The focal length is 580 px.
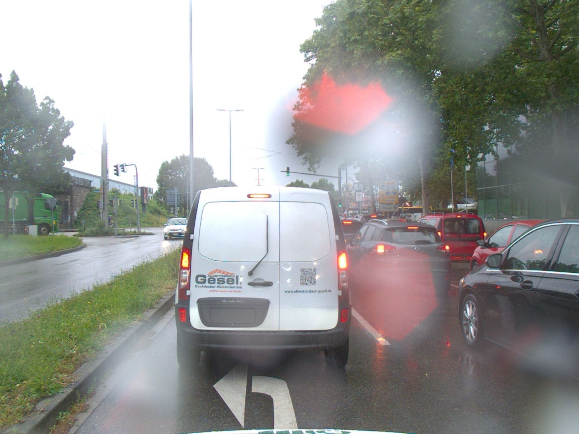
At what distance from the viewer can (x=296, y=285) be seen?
546 centimetres

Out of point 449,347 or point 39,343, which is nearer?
point 39,343

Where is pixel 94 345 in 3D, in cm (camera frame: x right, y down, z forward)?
(-195, 123, 582)

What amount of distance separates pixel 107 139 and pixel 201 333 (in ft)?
163

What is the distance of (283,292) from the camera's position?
17.9ft

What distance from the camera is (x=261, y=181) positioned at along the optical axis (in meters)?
5.50

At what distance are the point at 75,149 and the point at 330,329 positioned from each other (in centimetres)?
2874

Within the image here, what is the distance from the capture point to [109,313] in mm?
7679

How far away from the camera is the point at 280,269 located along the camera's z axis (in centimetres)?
546

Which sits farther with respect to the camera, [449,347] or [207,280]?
[449,347]

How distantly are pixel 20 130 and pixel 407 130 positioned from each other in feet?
69.2

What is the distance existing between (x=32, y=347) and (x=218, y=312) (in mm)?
1811

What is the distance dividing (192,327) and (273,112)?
2069 mm

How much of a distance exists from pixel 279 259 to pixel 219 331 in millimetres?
843

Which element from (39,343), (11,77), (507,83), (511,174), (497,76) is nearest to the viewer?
(39,343)

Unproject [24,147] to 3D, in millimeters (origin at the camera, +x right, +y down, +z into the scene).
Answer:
(-14445, -3630, 31495)

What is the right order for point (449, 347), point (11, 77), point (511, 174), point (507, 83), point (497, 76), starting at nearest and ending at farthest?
point (449, 347), point (497, 76), point (507, 83), point (11, 77), point (511, 174)

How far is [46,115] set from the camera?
30645 mm

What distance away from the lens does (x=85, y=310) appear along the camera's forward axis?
26.5ft

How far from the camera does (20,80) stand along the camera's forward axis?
31.2 m

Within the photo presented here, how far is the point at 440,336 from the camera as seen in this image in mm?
11256

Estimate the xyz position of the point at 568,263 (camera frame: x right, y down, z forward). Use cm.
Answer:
(253, 40, 536)

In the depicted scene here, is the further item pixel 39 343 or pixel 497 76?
pixel 497 76
